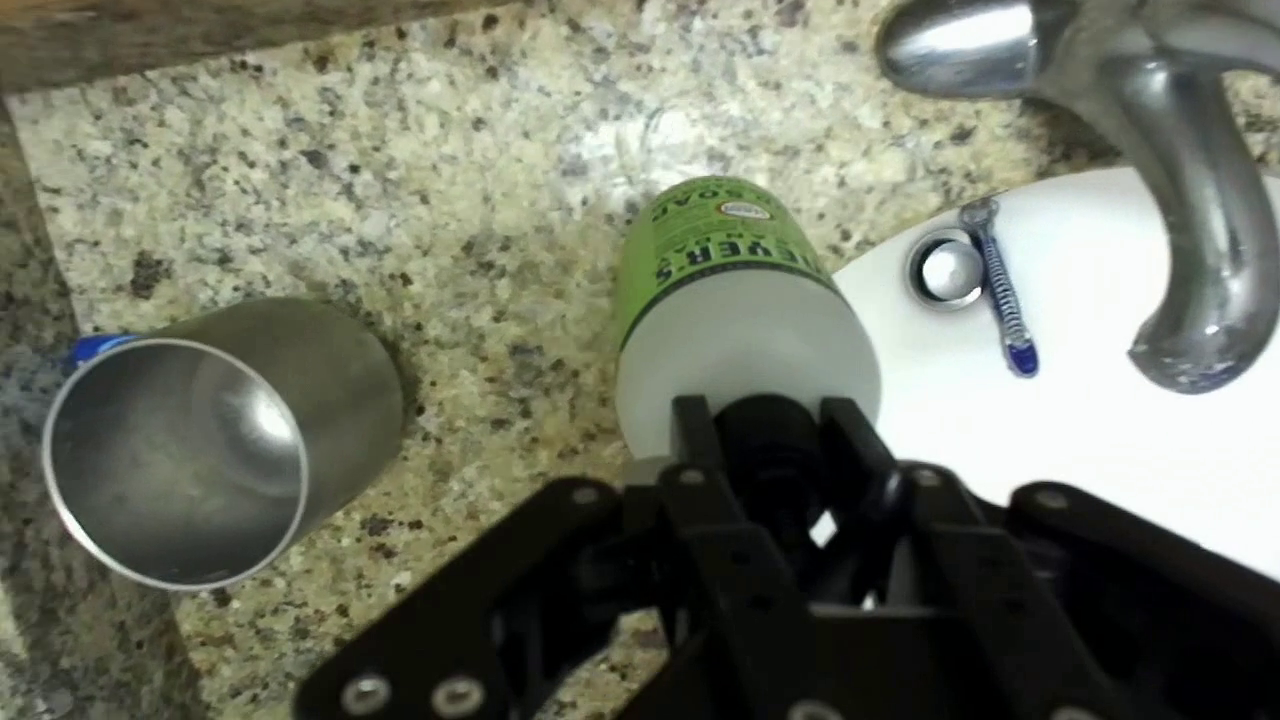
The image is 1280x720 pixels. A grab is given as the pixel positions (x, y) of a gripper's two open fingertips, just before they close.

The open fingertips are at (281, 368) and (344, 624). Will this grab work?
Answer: No

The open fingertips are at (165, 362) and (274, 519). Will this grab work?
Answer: No

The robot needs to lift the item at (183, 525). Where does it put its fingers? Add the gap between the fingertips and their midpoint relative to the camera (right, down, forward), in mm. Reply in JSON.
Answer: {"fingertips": [[139, 318], [297, 558]], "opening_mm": 90, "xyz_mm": [-134, 25, 234]}

